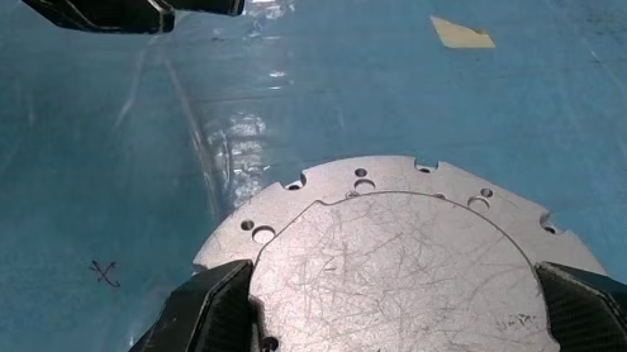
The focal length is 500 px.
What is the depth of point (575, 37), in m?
0.244
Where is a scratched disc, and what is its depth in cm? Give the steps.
Location: (407, 343)
Opposite edges: (262, 350), (543, 301)
Size in the image = √((543 - 262)² + (350 - 301)²) = 285 px
Real size ≈ 5.1 cm
Depth = focal length × real size / size in the image = 500 × 5.1 / 285 = 8.9 cm
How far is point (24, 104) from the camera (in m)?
0.197
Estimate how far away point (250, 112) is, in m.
0.198
